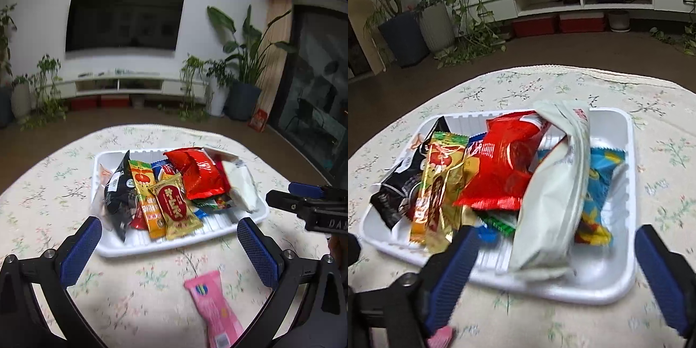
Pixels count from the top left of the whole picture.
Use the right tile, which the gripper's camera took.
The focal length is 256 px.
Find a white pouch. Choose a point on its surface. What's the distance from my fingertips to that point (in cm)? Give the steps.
Where the fingertips would meet: at (558, 232), depth ≈ 12.9 cm
White pouch: at (555, 198), depth ≈ 15.4 cm
Forward = object depth - fingertip depth = 15.4 - 12.9 = 2.5 cm
Right of the fingertips ≈ -0.1 cm
Down from the fingertips ≈ -1.5 cm
Distance = √(forward² + right² + down²) = √(2.5² + (-0.1)² + (-1.5)²) = 2.9 cm
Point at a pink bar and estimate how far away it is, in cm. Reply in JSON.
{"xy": [438, 343], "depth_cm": 14.5}
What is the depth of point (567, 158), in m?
0.165
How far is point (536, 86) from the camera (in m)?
0.383
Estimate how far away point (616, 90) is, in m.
0.335
